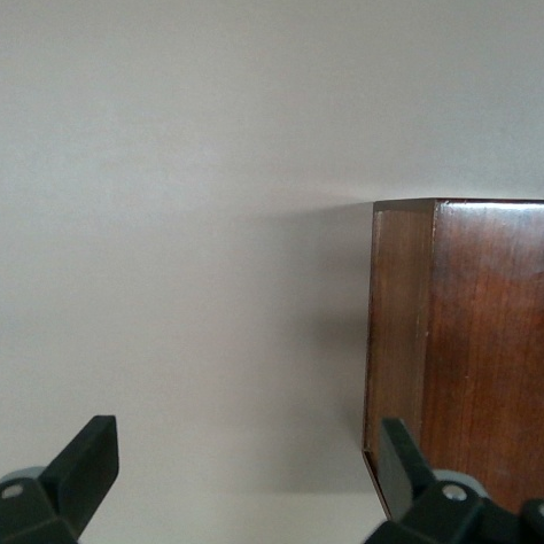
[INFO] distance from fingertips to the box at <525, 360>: 313 mm.
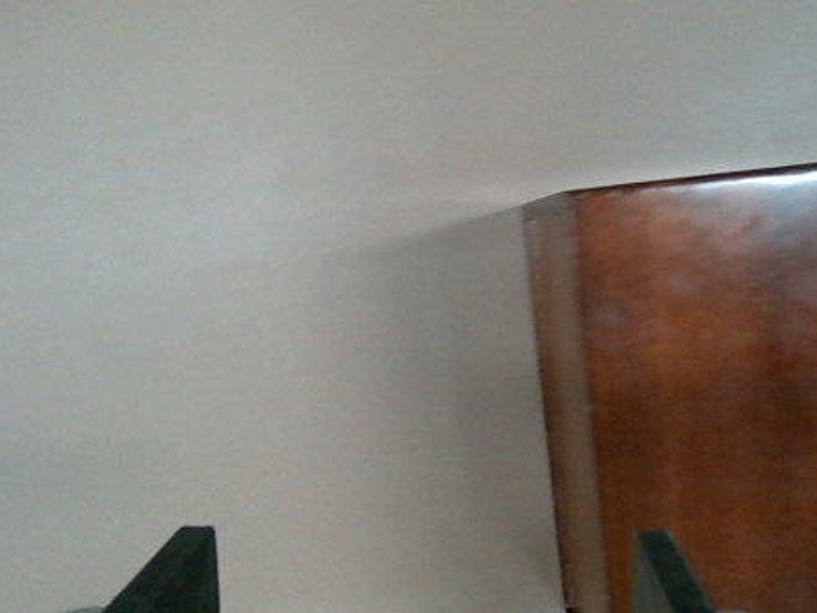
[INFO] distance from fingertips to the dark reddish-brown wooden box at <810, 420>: 285 mm.
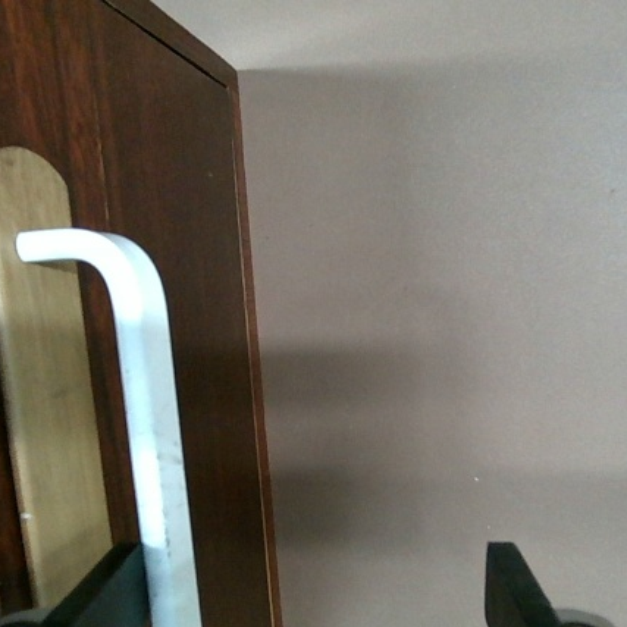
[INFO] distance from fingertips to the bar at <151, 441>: 64 mm.
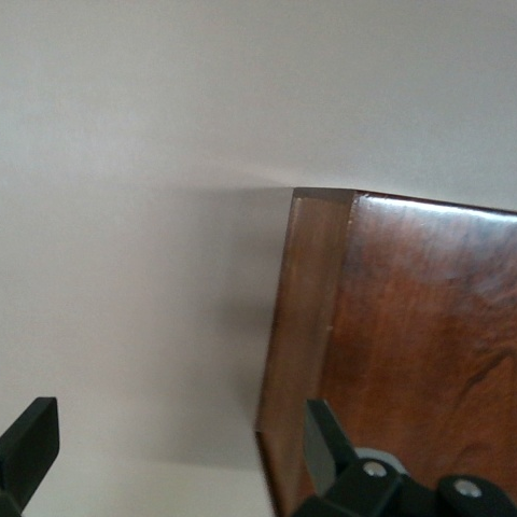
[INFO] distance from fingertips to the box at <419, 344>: 264 mm.
